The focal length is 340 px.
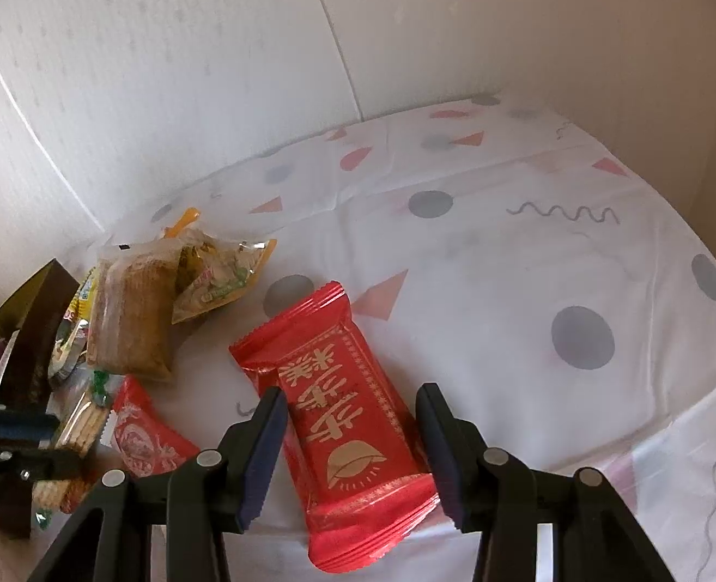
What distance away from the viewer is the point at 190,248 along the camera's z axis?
18.8 centimetres

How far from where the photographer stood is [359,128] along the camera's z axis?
318 millimetres

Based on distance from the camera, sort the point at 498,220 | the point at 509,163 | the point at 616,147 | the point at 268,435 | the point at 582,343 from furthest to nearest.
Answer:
the point at 616,147
the point at 509,163
the point at 498,220
the point at 582,343
the point at 268,435

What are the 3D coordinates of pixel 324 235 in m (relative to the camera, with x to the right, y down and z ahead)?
(-0.022, -0.037, 0.220)

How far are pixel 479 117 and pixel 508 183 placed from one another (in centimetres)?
12.3

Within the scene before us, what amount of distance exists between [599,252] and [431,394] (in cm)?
14.3

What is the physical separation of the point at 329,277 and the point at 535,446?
0.140 m

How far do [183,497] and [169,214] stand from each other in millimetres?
334

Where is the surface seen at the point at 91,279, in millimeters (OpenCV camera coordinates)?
(-226, -12, 218)

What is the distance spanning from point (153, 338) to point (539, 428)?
0.201 metres

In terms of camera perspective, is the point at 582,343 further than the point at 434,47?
No

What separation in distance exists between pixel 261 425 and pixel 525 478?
69mm

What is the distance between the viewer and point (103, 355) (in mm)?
156

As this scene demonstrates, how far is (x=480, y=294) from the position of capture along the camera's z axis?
163 mm

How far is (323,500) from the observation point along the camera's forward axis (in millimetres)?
86

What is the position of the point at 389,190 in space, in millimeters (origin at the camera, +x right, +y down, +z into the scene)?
(23, -73, 235)

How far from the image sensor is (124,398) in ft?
0.480

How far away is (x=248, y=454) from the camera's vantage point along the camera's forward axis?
72 mm

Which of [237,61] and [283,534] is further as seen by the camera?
[237,61]

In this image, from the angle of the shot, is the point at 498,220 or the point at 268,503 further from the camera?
the point at 498,220

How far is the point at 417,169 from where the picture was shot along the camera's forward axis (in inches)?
9.64

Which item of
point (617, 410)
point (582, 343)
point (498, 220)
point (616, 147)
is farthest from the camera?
point (616, 147)

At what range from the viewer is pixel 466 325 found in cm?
15.4
